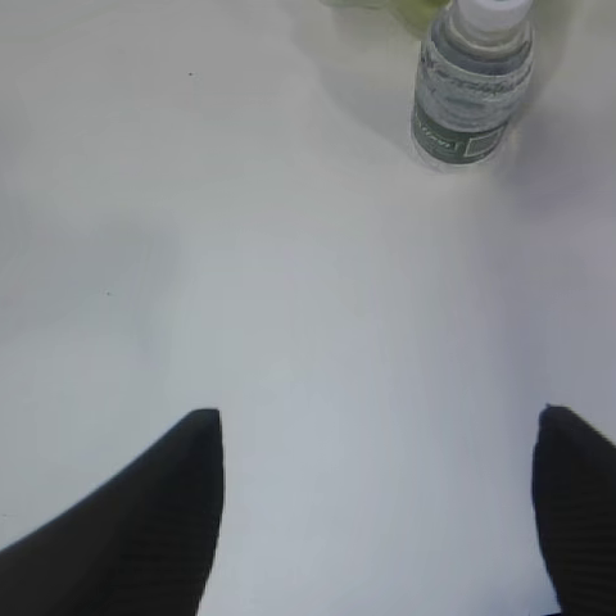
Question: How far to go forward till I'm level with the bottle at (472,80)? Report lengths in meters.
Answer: 0.223 m

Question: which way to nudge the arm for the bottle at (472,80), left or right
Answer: right

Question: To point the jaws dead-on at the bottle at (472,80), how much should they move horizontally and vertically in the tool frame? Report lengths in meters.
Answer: 0.047 m to the right, then 0.057 m up

